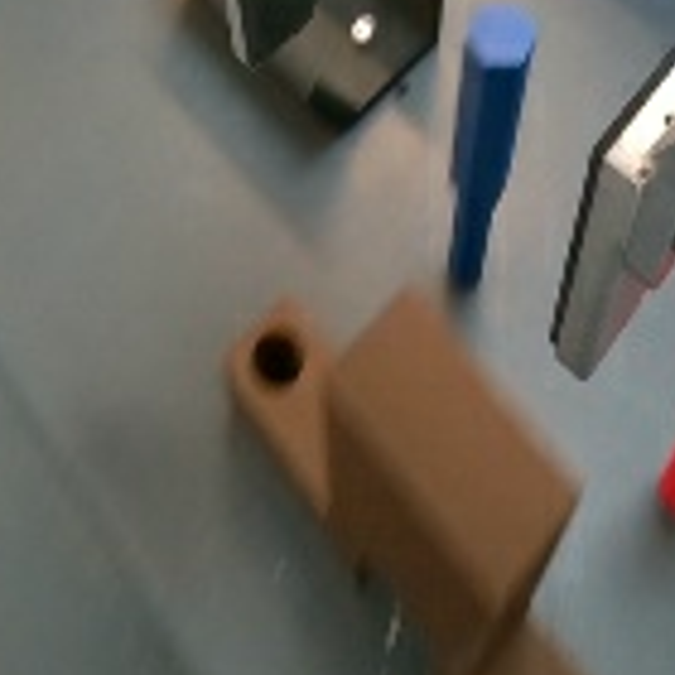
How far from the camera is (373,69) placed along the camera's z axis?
1.164ft

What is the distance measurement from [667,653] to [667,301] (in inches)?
4.35

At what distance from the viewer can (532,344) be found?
0.303 meters

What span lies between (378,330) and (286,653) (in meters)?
0.111

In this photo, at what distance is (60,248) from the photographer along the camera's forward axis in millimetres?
329

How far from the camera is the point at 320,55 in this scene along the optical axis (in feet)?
1.181

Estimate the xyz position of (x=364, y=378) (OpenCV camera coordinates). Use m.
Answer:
(0.007, 0.007, 0.185)

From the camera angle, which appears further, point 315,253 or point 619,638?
point 315,253

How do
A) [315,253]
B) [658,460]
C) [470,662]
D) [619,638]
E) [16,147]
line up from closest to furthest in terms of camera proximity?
1. [470,662]
2. [619,638]
3. [658,460]
4. [315,253]
5. [16,147]

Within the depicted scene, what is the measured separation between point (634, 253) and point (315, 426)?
0.157 meters

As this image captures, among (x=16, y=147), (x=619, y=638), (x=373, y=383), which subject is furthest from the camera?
(x=16, y=147)

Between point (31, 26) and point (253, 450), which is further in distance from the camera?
point (31, 26)

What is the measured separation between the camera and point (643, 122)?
4.12 inches

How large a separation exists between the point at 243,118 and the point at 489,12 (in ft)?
0.496

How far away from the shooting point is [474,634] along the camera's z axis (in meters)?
0.186

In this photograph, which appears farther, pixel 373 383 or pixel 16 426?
pixel 16 426

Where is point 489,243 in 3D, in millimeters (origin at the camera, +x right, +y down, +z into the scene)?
(66, -31, 323)

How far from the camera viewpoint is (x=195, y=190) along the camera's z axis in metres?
0.339

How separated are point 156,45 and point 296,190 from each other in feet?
0.329

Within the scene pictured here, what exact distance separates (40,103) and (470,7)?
0.214 metres

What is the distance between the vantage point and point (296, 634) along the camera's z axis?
0.859 ft

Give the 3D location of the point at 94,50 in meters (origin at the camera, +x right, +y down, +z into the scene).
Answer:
(-0.120, -0.107, 0.375)

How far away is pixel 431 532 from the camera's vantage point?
0.571ft
